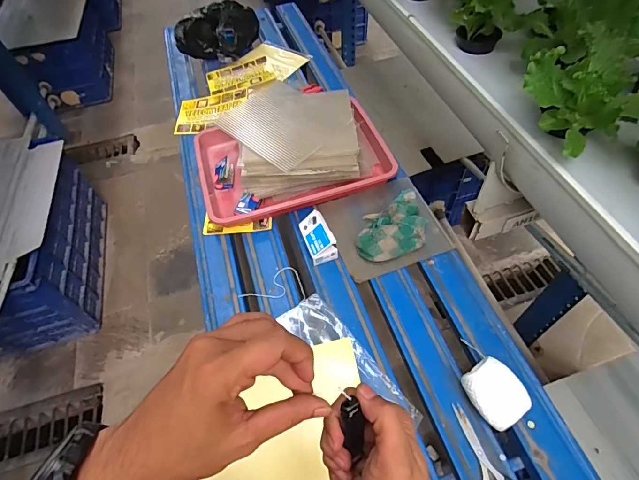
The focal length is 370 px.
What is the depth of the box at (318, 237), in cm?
73.0
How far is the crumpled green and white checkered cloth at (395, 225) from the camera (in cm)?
74.7
